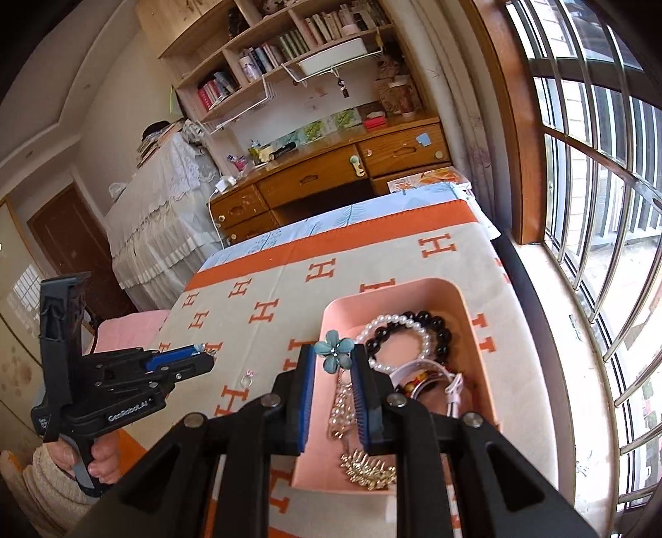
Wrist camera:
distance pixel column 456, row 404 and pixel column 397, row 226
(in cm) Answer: around 31.0 centimeters
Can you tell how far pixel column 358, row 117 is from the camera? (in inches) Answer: around 47.6 inches
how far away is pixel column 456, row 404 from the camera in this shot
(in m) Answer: around 0.134 meters
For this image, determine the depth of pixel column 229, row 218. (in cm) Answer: around 121.5 centimeters
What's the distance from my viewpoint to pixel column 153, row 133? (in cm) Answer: around 112.8 centimeters
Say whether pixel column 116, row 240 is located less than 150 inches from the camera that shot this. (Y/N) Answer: Y
